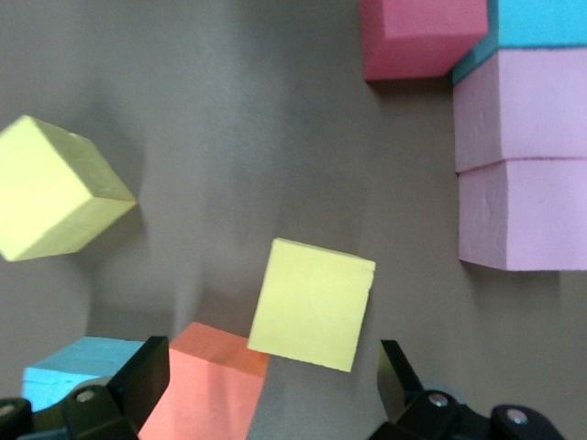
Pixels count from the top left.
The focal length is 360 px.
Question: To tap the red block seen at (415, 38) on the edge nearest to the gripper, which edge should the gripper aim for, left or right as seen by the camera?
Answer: left

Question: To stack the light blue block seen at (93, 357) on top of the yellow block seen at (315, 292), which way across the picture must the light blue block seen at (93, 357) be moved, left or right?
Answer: right

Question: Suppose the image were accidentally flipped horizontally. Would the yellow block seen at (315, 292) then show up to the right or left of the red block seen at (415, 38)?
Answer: right

